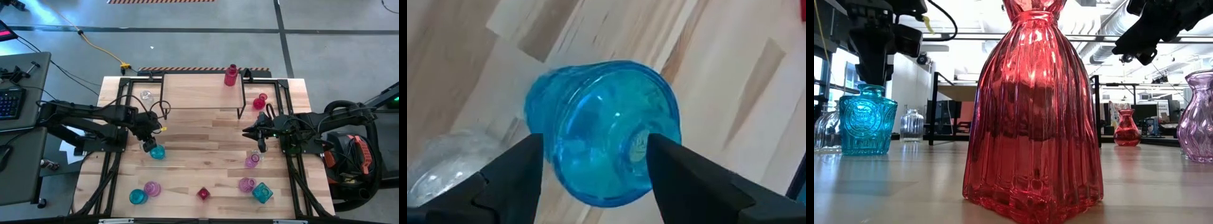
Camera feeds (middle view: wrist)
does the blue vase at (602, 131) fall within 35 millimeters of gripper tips Yes
